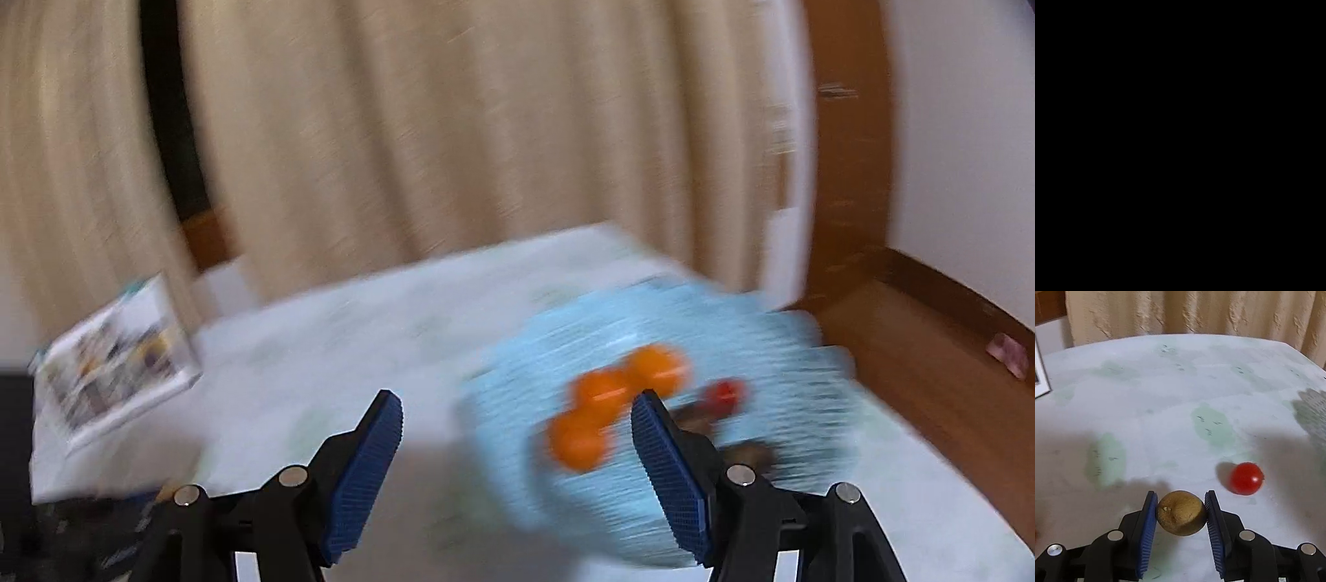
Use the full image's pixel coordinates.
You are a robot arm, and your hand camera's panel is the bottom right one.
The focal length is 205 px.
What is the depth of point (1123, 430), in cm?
21.8
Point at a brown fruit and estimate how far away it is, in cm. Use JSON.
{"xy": [1182, 513], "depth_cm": 10.3}
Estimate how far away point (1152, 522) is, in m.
0.102
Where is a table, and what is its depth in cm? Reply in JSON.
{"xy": [1150, 398], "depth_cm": 25.9}
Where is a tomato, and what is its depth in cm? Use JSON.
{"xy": [1245, 478], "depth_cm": 16.1}
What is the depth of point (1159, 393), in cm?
26.7
